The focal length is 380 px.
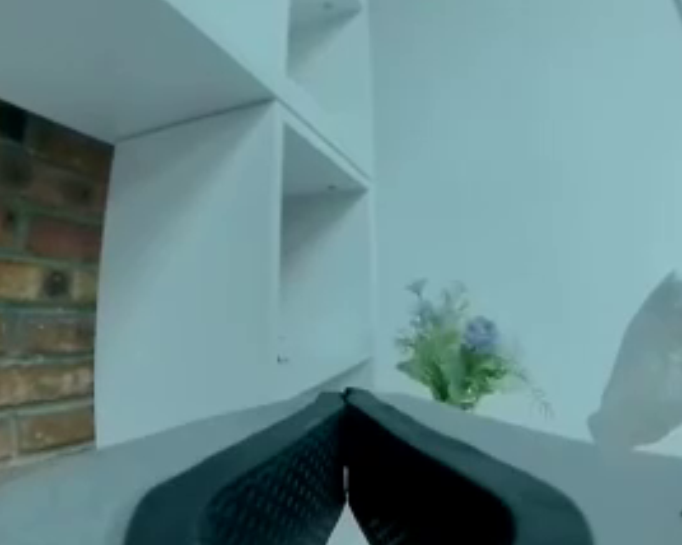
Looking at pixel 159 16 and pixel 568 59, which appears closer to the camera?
pixel 159 16

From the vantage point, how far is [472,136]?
2.662 ft

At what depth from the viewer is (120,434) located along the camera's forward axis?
35.8 centimetres

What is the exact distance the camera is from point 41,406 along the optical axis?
1.245ft

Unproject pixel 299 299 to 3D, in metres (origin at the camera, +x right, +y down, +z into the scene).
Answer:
(-0.063, 0.041, 0.583)

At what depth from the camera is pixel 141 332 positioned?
0.352 metres

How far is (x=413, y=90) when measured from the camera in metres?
0.868

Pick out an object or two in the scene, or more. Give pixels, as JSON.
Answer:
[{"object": "tissue", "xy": [675, 347]}]

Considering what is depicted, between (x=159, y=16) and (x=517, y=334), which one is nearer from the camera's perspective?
(x=159, y=16)

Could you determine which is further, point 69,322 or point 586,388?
point 586,388

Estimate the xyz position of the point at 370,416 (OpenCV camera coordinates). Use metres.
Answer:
(0.007, 0.037, 0.098)

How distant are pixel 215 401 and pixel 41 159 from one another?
1.131 feet

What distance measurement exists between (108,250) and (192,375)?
0.171m

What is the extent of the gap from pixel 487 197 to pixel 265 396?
26.37 inches

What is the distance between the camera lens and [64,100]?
28.7cm

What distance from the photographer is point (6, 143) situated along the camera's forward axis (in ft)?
1.067

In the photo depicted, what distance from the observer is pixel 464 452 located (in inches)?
3.12

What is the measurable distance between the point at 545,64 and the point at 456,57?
0.216 m
